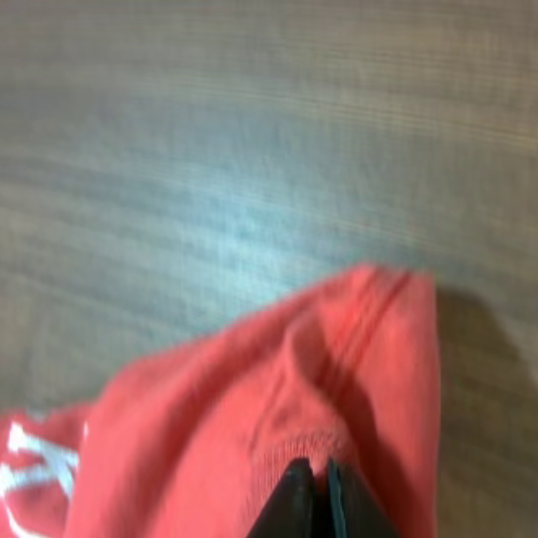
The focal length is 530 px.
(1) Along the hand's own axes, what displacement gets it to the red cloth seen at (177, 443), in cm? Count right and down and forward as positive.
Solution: [-4.8, 4.0, 5.7]
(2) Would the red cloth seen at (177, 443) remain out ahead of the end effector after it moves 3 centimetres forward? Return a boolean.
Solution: true
